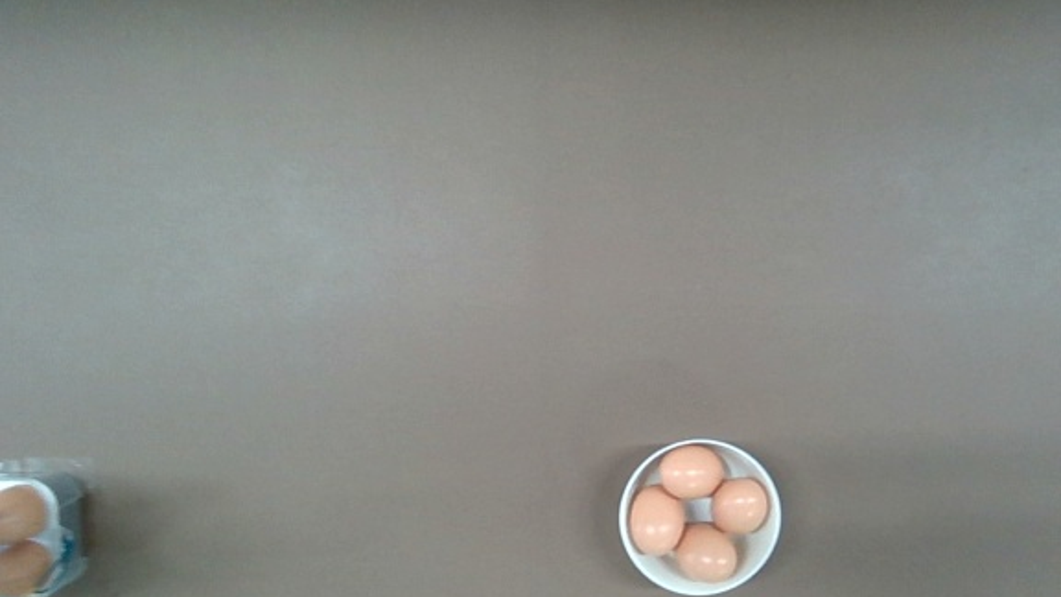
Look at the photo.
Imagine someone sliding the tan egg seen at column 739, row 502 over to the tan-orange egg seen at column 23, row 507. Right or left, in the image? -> Left
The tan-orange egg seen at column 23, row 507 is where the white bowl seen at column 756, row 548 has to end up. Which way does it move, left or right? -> Left
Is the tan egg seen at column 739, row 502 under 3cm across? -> No
